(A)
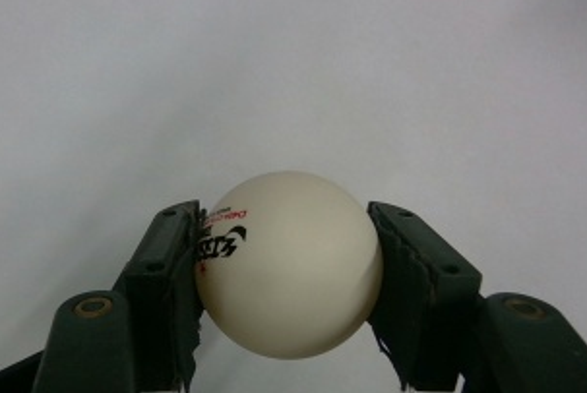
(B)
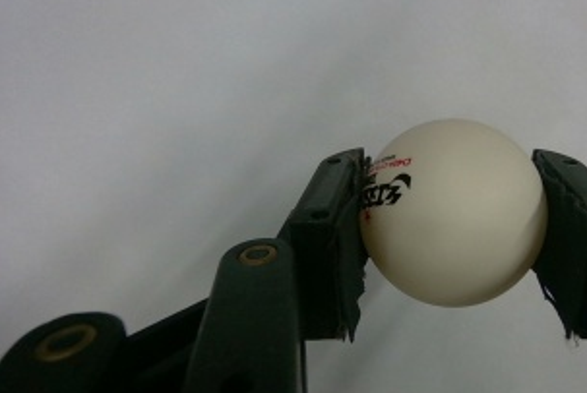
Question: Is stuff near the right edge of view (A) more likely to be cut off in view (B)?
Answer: yes

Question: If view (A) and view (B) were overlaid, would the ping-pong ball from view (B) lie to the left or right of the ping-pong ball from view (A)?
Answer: right

